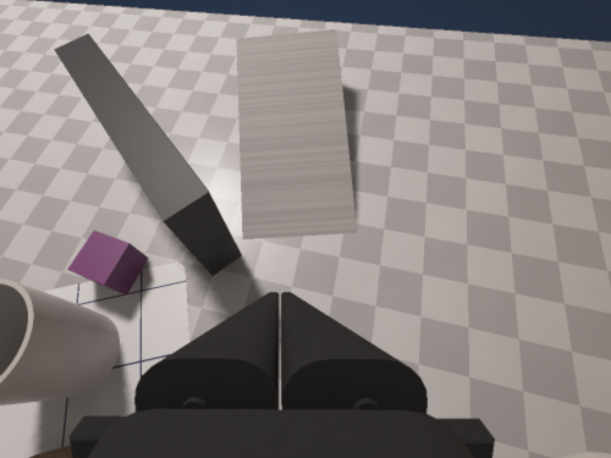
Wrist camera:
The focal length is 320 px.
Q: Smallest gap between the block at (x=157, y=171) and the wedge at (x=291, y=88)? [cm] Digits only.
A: 0.8
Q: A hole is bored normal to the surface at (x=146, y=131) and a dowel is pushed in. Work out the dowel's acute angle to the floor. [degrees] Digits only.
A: 90
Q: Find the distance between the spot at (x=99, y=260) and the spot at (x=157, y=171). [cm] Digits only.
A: 9.9
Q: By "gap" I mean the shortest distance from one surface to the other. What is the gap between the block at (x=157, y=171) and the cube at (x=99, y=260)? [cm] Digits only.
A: 3.4
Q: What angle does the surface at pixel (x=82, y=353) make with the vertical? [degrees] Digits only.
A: 1
